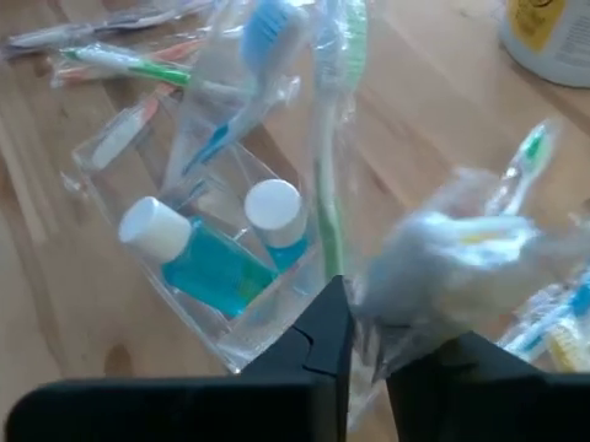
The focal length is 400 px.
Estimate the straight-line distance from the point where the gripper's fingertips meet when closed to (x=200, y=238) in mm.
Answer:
88

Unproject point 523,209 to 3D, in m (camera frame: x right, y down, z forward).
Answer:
(0.137, -0.007, 0.226)

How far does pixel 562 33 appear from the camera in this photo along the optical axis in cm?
24.2

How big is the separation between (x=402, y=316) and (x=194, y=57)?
29.7 centimetres

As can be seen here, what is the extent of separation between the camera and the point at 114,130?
300mm

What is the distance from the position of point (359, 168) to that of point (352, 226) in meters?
0.042

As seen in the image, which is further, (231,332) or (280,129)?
(280,129)

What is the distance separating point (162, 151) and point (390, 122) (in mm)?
160

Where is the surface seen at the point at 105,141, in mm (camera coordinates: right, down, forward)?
(-136, -57, 298)

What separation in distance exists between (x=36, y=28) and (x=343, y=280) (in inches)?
15.50

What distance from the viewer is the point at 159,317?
0.239 m

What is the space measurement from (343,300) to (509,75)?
0.866 feet

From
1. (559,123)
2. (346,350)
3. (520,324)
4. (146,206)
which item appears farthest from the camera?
(559,123)

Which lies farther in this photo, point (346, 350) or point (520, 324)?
point (520, 324)

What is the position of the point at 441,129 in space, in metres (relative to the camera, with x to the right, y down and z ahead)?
(0.100, -0.062, 0.261)

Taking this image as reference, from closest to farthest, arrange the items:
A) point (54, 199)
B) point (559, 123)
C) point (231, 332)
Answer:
point (231, 332) < point (559, 123) < point (54, 199)

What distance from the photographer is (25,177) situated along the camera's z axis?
0.970ft

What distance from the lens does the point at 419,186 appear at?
0.247 m

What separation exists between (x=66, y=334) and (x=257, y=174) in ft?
0.487

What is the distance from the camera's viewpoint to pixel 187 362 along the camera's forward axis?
0.225m

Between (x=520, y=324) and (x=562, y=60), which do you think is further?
(x=562, y=60)

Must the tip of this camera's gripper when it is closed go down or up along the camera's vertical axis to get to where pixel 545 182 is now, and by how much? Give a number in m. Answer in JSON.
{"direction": "up", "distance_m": 0.042}

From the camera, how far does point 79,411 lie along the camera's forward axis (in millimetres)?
36

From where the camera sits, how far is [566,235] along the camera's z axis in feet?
0.695

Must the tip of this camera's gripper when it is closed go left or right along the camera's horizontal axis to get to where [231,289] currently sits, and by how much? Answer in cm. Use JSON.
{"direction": "left", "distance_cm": 4.8}

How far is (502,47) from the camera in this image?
0.281 meters

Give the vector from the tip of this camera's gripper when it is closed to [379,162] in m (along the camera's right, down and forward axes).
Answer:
(0.036, -0.057, 0.150)
